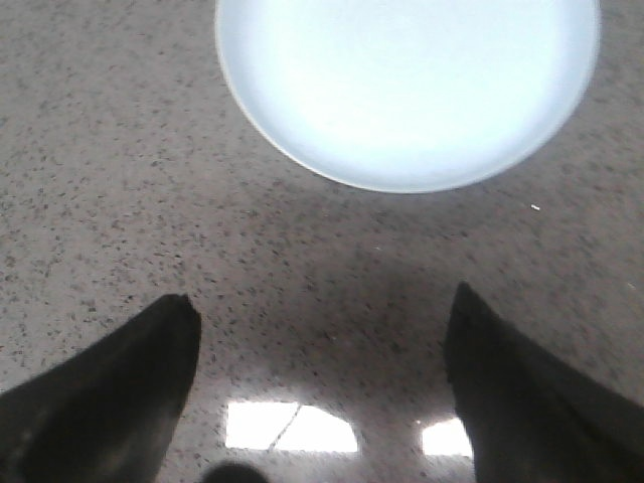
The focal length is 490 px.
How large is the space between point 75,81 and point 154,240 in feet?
0.359

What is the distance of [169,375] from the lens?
9.6 cm

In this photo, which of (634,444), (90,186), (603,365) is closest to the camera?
(634,444)

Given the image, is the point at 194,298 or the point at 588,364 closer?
the point at 588,364

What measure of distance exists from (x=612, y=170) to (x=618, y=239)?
0.034 meters

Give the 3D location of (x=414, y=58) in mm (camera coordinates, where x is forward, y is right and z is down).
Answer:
(262, 48, -85)

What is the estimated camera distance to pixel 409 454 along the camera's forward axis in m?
0.216

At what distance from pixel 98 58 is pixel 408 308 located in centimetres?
22.3

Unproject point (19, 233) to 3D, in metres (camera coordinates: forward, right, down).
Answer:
(0.266, -0.162, 0.008)

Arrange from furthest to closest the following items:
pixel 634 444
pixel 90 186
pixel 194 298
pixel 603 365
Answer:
pixel 90 186
pixel 194 298
pixel 603 365
pixel 634 444

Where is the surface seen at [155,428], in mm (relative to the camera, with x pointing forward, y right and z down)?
(90, -30, 38)

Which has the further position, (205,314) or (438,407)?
(205,314)

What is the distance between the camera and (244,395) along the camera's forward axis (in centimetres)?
23.1

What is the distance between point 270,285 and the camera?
0.794ft

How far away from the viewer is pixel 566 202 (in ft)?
0.769

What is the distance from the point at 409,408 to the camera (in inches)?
8.69

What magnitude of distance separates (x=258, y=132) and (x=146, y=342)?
188mm

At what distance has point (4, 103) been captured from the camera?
0.287 meters

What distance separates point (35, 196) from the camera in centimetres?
27.0

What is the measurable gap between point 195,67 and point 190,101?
0.80 inches

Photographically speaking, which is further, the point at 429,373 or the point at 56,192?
the point at 56,192

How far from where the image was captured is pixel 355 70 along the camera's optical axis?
26.4 cm

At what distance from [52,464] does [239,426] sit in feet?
0.572
